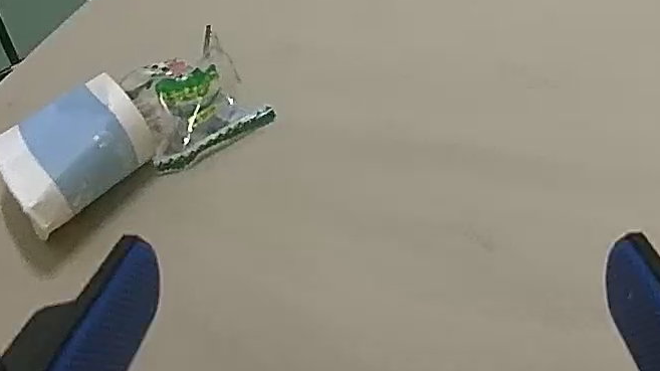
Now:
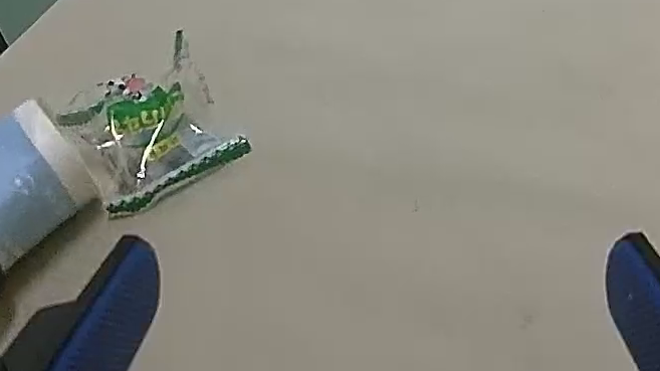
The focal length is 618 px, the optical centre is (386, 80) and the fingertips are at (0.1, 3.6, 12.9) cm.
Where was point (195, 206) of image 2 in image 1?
[215, 184]
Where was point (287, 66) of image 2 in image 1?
[303, 58]
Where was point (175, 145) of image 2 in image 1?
[213, 114]
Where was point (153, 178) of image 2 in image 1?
[196, 140]
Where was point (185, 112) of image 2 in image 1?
[220, 87]
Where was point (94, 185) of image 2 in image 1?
[151, 145]
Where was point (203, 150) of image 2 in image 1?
[237, 117]
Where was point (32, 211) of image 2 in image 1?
[106, 163]
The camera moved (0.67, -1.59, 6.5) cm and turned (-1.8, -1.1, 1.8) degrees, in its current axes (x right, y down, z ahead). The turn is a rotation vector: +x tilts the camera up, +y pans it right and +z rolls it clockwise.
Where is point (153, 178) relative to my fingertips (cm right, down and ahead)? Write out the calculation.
In image 1: (196, 140)
Lens distortion: too large to triangulate
Estimated depth ≈ 24.5 cm
Right of the camera ≈ -9.8 cm
Down from the camera ≈ 4.1 cm
From the fingertips = (right, down, depth) - fingertips = (-9.8, 4.1, 24.5) - (0.1, 3.6, 12.9) = (-9.9, 0.5, 11.6) cm
Would closing now pinch that exact spot? no
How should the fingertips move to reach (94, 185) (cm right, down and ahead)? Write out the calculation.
In image 1: (151, 145)
Lens distortion: too large to triangulate
Estimated depth ≈ 22.7 cm
Right of the camera ≈ -11.7 cm
Down from the camera ≈ 4.2 cm
From the fingertips = (right, down, depth) - fingertips = (-11.7, 4.2, 22.7) - (0.1, 3.6, 12.9) = (-11.8, 0.6, 9.8) cm
Would closing now pinch that exact spot? no
